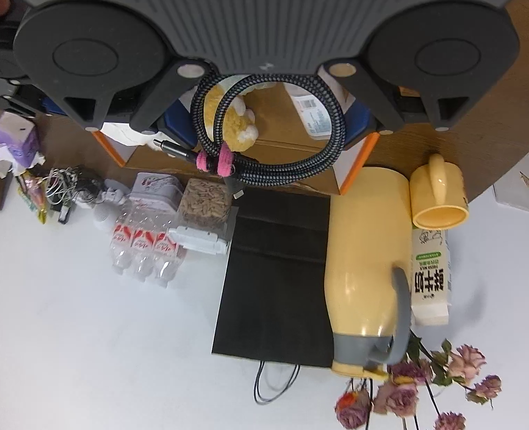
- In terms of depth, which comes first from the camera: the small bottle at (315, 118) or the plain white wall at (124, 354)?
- the small bottle
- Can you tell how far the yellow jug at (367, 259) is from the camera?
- approx. 32.2 centimeters
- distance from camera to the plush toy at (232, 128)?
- approx. 26.0 centimeters
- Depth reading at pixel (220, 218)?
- approx. 48.4 centimeters
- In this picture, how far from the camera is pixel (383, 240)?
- approx. 32.4 centimeters
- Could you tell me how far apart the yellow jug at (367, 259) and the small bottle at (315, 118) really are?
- approx. 20.4 centimeters
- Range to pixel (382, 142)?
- approx. 31.4 centimeters
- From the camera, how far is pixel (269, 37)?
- approx. 4.7 centimeters
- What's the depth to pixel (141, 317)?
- approx. 53.1 centimeters
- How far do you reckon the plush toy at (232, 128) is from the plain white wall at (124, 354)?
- approx. 57.7 centimeters
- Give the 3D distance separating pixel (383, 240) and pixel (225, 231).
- approx. 27.8 centimeters
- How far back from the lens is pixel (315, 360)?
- approx. 41.0 centimeters
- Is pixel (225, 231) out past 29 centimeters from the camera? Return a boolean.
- true
